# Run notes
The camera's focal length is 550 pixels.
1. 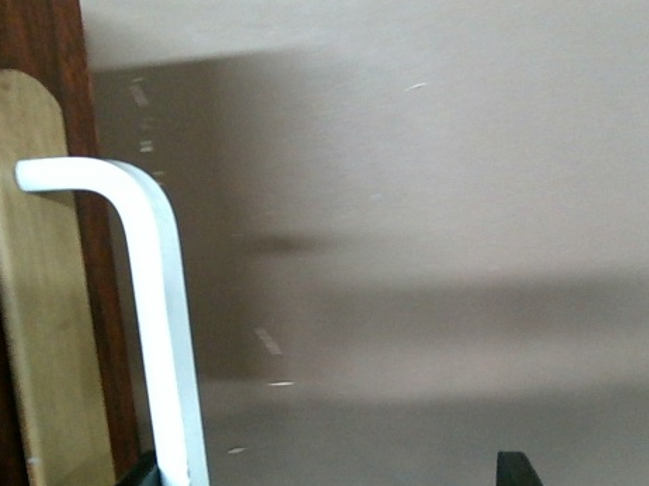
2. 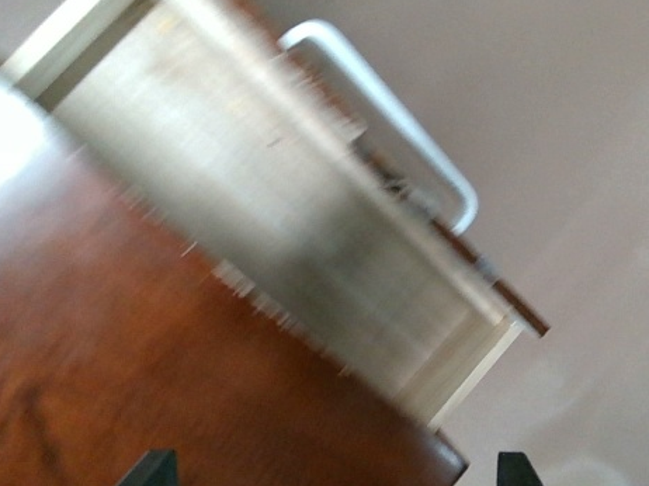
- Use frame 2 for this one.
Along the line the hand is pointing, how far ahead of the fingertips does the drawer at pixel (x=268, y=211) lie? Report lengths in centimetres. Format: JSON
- {"result_cm": 20.1}
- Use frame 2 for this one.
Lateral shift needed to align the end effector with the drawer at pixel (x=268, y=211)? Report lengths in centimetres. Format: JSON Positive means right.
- {"right_cm": -5.8}
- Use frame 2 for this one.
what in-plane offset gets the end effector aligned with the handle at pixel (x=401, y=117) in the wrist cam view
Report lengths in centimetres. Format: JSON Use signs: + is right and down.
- {"right_cm": 2.9, "down_cm": -13.8}
